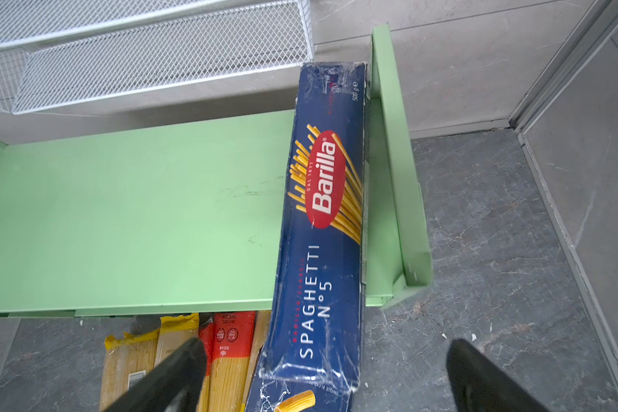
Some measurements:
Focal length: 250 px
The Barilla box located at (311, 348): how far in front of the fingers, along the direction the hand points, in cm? 4.7
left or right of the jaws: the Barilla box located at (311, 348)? left
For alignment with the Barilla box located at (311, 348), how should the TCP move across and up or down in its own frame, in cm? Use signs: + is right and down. -1.3, 6.4
